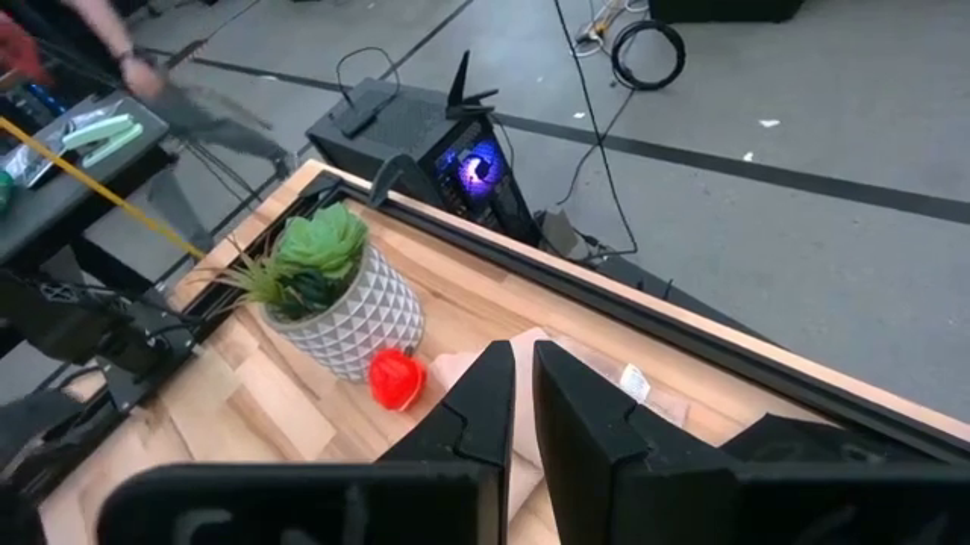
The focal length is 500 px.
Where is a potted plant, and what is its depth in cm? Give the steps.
Pixel: (338, 303)
Endpoints: (278, 236), (369, 363)
Size in pixels = √((369 - 278)² + (363 - 236)²) = 156 px
Physical size ≈ 15.7 cm
Depth = focal length · physical size / size in pixels = 500 · 15.7 / 156 = 50.3 cm
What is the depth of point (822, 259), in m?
1.330
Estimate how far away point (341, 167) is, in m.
1.387
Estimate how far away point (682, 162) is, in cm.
173.4
